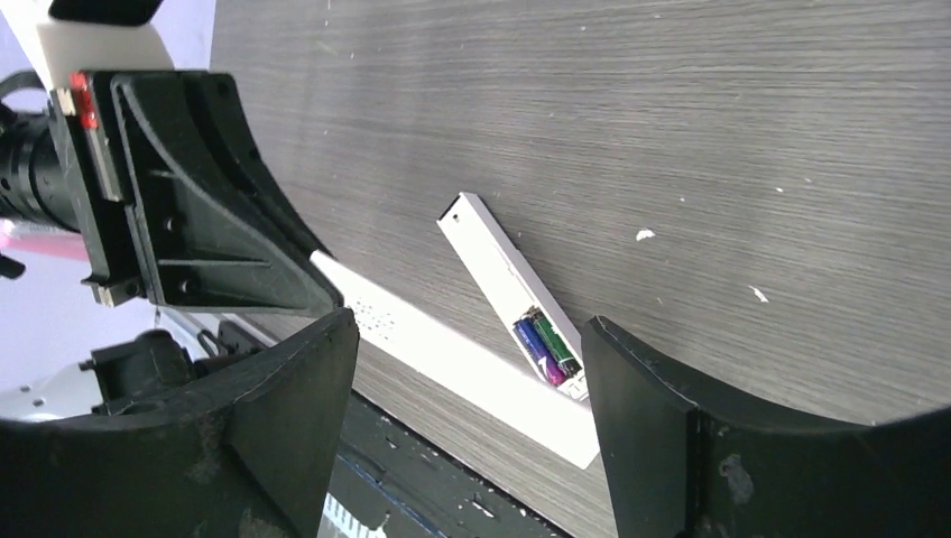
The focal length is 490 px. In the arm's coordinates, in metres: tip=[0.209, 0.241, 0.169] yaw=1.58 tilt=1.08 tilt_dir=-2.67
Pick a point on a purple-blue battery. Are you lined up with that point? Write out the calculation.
Purple-blue battery: pixel (529, 336)
Spot straight below the gripper: (650, 309)
Offset right in the image ≈ -0.064 m
Offset up in the image ≈ -0.017 m
Image right, in the arm's axes = (cos(yaw), sin(yaw)) = (cos(1.58), sin(1.58)) = (-0.009, 1.000)
Image up, in the arm's axes = (-sin(yaw), cos(yaw)) = (-1.000, -0.009)
Move = offset right * image right + offset up * image up = -0.064 * (-0.009, 1.000) + (-0.017) * (-1.000, -0.009) = (0.018, -0.064) m
Goal = tip + move = (0.209, 0.241) + (0.018, -0.064) = (0.227, 0.177) m
Distance to move = sqrt(0.018^2 + (-0.064)^2) = 0.066 m
Lined up (within 0.02 m)? 0.066 >= 0.02, so no
